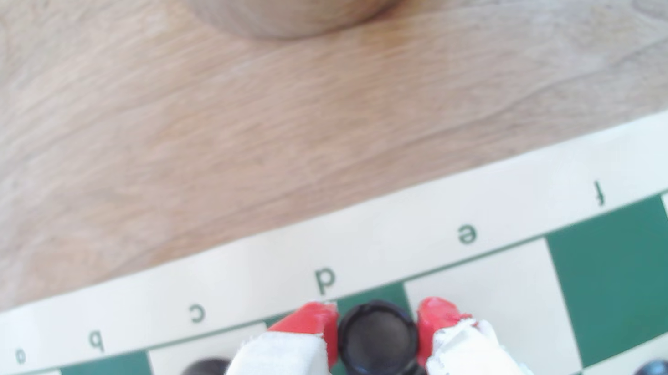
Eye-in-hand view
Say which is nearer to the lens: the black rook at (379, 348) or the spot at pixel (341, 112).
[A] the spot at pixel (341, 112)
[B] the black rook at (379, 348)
[B]

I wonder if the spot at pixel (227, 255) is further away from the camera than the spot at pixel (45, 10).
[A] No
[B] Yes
[A]

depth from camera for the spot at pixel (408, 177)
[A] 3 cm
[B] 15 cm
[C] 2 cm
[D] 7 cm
[B]

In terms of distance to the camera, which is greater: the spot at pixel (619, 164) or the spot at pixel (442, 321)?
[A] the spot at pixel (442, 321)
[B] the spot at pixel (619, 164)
[B]

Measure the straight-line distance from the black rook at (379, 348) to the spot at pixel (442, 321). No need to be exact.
2 cm

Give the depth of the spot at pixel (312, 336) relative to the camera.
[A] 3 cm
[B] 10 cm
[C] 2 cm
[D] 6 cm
[B]

